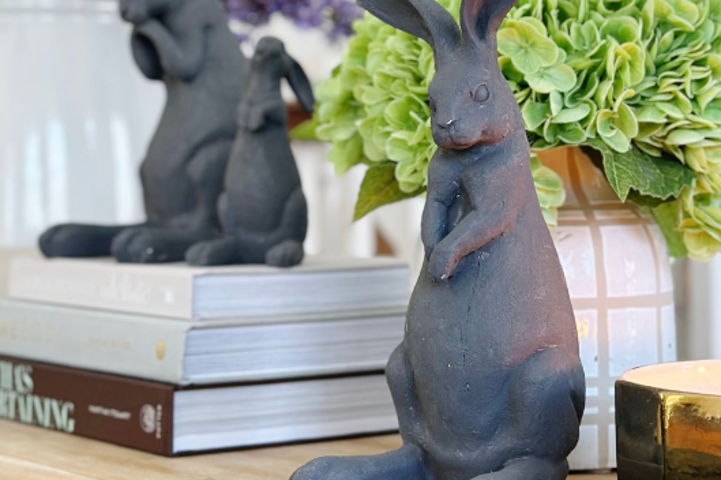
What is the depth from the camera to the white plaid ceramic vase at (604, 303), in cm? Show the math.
Edge pixels: (575, 146), (608, 470)
Real size parallel to the image plane ≈ 19.7 cm
Size in the image = √((608 - 575)² + (470 - 146)²) = 326 px
Focal length ≈ 1270 px
Distance from the camera = focal length · real size / size in the image = 1270 · 19.7 / 326 = 76.7 cm
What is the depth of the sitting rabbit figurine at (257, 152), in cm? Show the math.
Edge pixels: (280, 40), (204, 265)
Real size parallel to the image plane ≈ 16.6 cm
Size in the image = √((280 - 204)² + (265 - 40)²) = 237 px
Distance from the camera = focal length · real size / size in the image = 1270 · 16.6 / 237 = 89.0 cm
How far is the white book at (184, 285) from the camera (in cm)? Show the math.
Edge pixels: (7, 288), (408, 290)
Real size parallel to the image plane ≈ 27.1 cm
Size in the image = √((408 - 7)² + (290 - 288)²) = 401 px
Distance from the camera = focal length · real size / size in the image = 1270 · 27.1 / 401 = 85.8 cm
